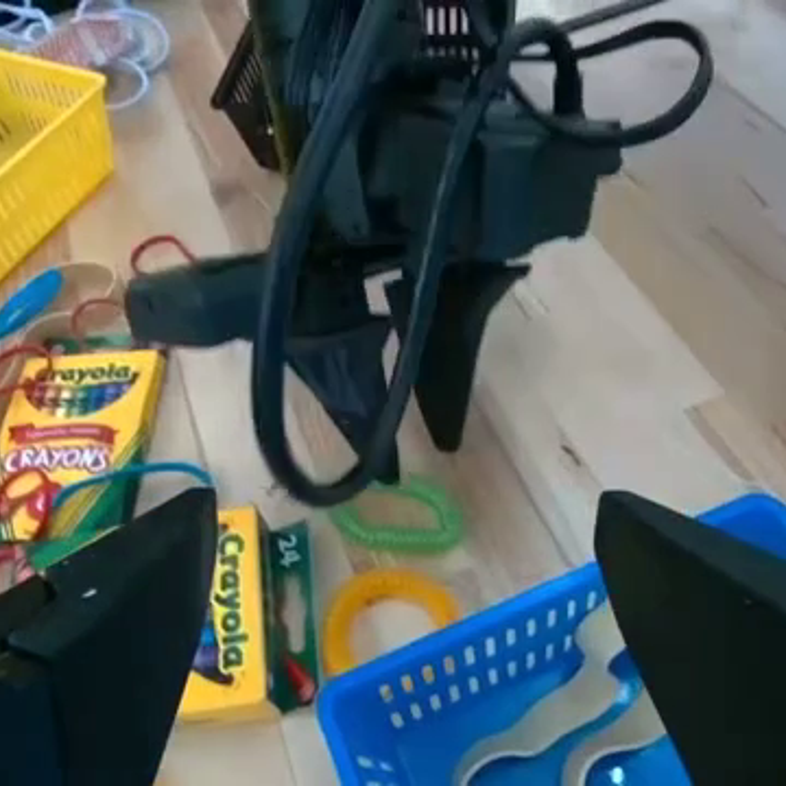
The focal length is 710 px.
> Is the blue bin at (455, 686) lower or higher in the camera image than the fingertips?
lower
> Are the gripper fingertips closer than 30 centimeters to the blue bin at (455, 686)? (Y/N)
Y
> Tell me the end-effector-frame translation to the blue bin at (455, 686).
right by 2.7 centimeters, down by 11.4 centimeters and forward by 8.8 centimeters
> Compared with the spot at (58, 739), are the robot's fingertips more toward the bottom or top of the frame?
top
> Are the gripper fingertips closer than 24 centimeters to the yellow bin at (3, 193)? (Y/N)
N
